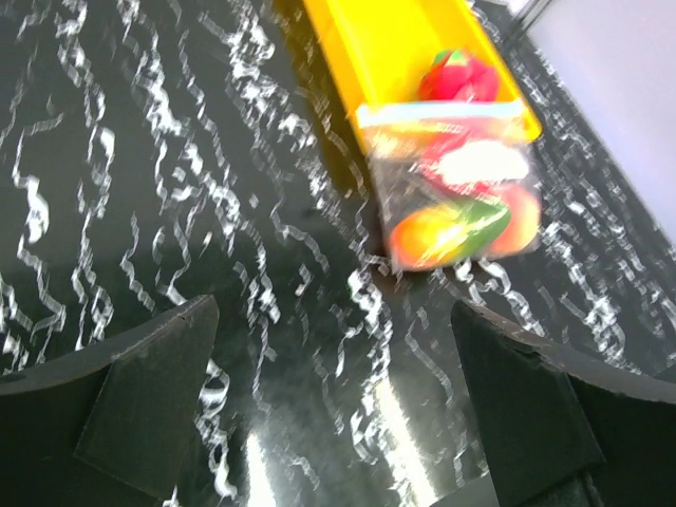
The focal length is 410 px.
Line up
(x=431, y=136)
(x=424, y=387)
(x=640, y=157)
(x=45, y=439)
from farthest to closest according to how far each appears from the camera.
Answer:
(x=640, y=157) → (x=431, y=136) → (x=424, y=387) → (x=45, y=439)

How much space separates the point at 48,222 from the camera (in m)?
0.307

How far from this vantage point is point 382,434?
1.090 feet

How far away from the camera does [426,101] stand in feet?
1.588

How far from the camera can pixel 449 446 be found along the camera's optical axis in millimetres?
350

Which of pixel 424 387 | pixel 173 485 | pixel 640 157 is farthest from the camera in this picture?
pixel 640 157

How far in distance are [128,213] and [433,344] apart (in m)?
0.292

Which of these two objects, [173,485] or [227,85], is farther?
[227,85]

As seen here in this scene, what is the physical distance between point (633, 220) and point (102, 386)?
0.755m

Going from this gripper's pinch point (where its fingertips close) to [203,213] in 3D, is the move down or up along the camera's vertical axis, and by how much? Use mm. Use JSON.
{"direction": "up", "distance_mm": 57}

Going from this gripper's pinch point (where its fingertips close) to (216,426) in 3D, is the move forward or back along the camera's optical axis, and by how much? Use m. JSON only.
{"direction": "forward", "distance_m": 0.140}

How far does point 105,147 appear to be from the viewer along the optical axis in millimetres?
351

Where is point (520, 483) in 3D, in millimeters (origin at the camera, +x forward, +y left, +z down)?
(86, -38, 48)

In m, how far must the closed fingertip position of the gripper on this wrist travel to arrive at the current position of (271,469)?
0.198

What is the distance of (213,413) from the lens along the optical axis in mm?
292

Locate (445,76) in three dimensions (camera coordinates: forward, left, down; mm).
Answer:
(460, -119, -203)

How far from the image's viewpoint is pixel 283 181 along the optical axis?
0.409 m

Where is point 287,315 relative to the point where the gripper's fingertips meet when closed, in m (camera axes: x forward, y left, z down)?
(0.198, 0.042, 0.029)

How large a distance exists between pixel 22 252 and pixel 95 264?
1.84 inches

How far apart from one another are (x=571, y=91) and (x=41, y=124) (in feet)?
2.699

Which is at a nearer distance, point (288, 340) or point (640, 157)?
point (288, 340)

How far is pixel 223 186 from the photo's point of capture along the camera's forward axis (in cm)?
37.9

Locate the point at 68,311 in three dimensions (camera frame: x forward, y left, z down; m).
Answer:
(0.286, 0.190, 0.038)

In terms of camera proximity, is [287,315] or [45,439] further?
[287,315]

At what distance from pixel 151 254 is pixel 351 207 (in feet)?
0.644

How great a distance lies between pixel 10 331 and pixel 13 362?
0.022 m

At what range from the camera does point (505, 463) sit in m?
0.094
